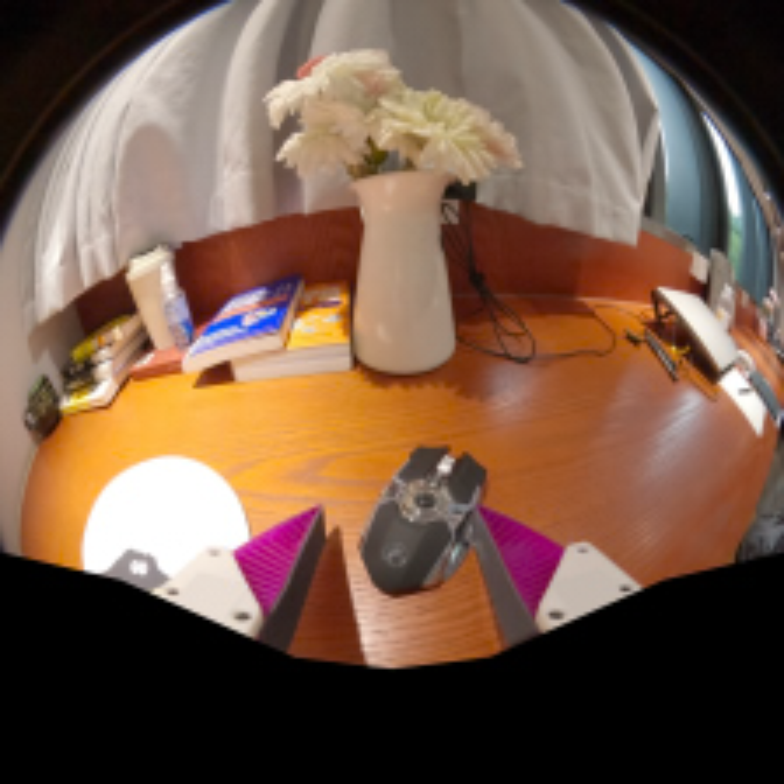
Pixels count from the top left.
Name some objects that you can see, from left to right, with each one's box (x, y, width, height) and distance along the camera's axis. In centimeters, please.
- book: [130, 326, 76, 56], 37.1 cm
- clear plastic bottle: [161, 262, 31, 88], 34.4 cm
- book: [182, 276, 122, 98], 36.3 cm
- book: [231, 280, 123, 102], 34.9 cm
- white flower: [276, 130, 88, 48], 20.3 cm
- white vase: [354, 172, 101, 202], 32.1 cm
- black cable: [441, 203, 175, 161], 46.6 cm

